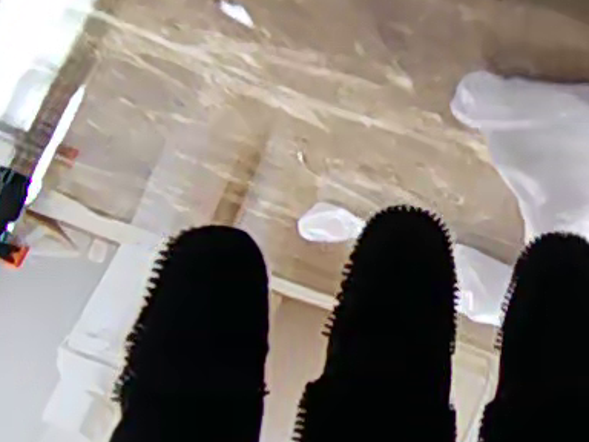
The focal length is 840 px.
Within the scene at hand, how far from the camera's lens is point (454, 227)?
0.27 m

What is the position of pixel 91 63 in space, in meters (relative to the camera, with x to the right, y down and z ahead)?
(-0.055, -0.045, 0.268)

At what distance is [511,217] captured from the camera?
0.23m

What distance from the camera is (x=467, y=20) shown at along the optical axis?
0.14 meters

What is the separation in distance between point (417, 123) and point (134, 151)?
0.20 meters

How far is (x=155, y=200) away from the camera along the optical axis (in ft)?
1.72

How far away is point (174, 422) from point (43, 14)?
0.17 m

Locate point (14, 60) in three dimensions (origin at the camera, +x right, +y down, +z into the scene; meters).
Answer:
(-0.086, -0.052, 0.307)

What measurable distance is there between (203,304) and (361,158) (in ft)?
0.46

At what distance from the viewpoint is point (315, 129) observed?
0.761 feet

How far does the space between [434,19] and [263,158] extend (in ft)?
0.50

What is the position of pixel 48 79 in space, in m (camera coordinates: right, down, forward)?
(-0.077, -0.047, 0.312)

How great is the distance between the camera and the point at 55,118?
1.235 ft

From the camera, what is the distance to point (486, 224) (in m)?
0.24

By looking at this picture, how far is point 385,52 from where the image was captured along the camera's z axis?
165mm

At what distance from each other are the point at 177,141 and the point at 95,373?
56.9 centimetres

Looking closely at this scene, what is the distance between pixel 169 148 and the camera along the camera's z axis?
341 mm

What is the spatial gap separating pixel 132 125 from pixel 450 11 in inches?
8.11
